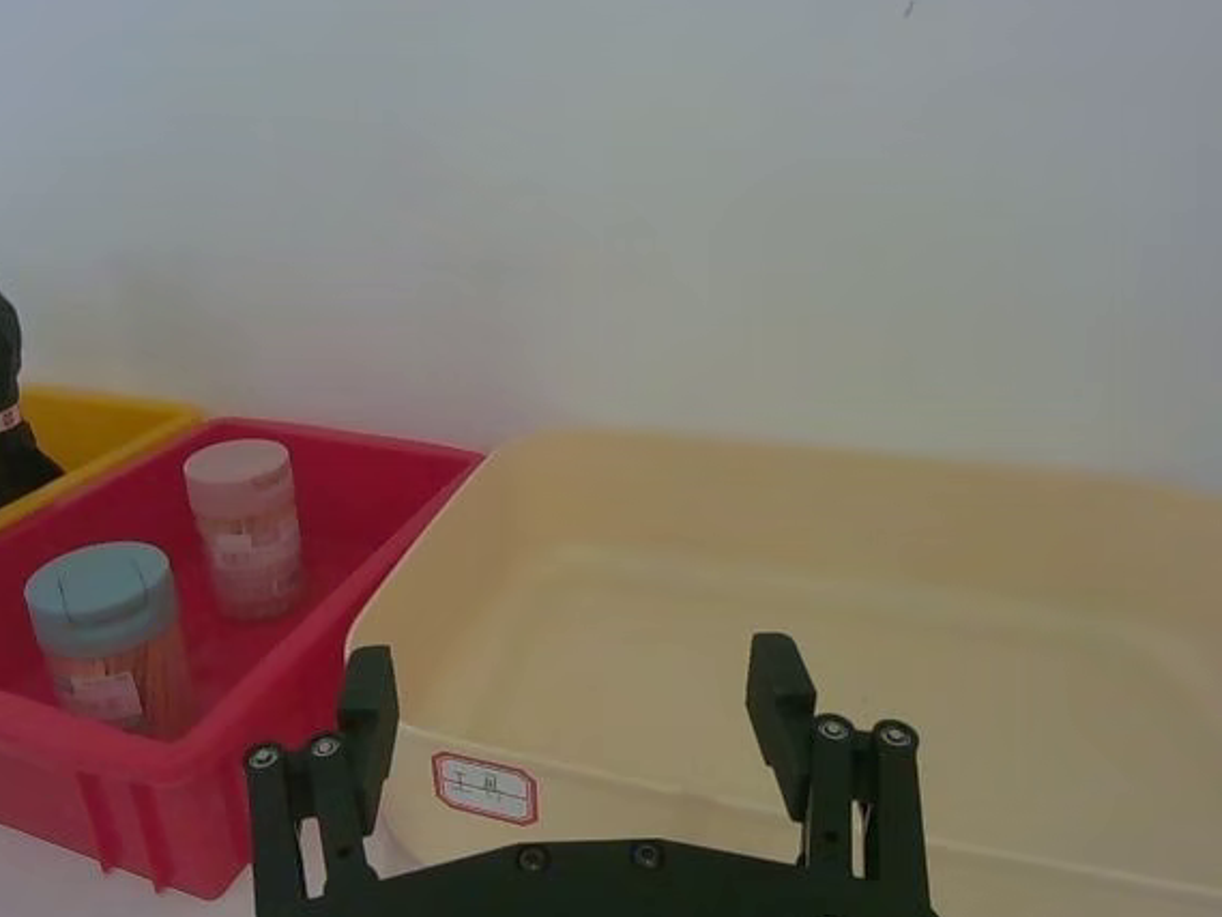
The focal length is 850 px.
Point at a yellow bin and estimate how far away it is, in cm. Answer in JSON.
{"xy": [89, 432], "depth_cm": 53.5}
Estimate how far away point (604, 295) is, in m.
0.435
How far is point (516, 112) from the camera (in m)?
0.407
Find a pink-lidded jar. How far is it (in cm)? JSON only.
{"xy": [241, 486], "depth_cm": 39.5}
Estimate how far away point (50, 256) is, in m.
0.522
